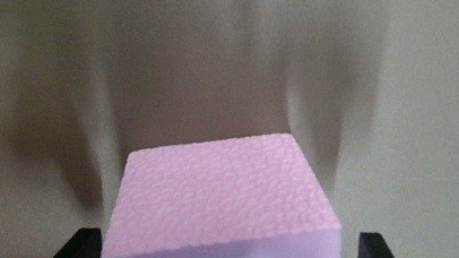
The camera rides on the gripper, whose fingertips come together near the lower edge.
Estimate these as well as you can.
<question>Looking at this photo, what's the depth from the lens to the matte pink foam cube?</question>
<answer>10.7 centimeters</answer>
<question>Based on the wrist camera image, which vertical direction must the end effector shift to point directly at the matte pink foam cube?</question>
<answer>up</answer>
